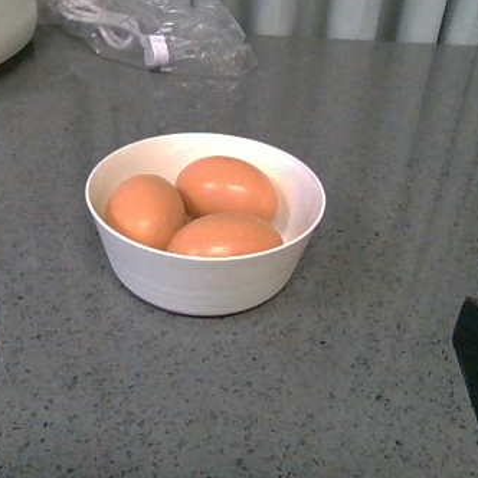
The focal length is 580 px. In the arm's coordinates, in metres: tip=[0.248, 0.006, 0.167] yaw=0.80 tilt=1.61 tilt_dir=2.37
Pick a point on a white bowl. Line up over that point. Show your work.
White bowl: pixel (195, 274)
Spot straight below the gripper: below the image
Error right in the image ~ 0.002 m
Error up in the image ~ 0.118 m
Image right, in the arm's axes = (cos(yaw), sin(yaw)) = (cos(0.80), sin(0.80)) = (0.697, 0.717)
Image up, in the arm's axes = (-sin(yaw), cos(yaw)) = (-0.717, 0.697)
Move = error right * image right + error up * image up = 0.002 * (0.697, 0.717) + 0.118 * (-0.717, 0.697) = (-0.083, 0.084) m
New position = tip + move = (0.248, 0.006) + (-0.083, 0.084) = (0.165, 0.090) m
Length of the move = sqrt((-0.083)**2 + 0.084**2) = 0.118 m
Already lined up (within 0.02 m)? 0.118 >= 0.02, so no
